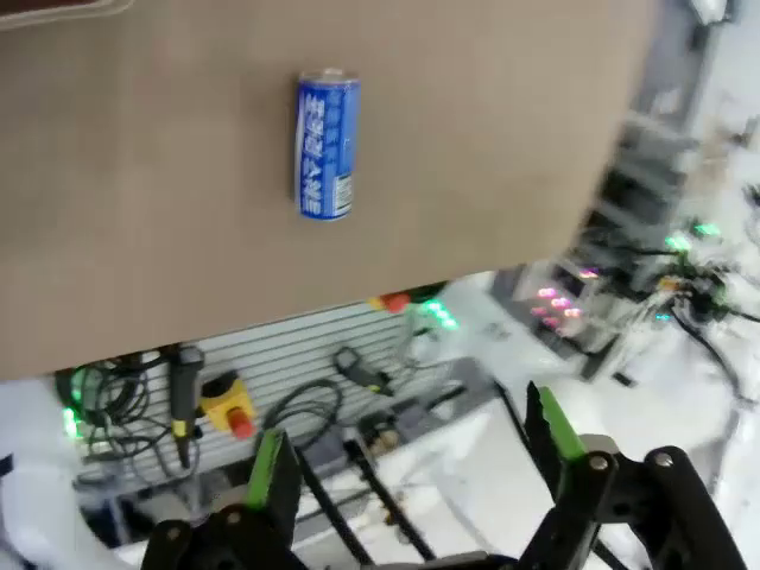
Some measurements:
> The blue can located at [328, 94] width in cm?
5.1
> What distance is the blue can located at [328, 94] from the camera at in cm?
31.6
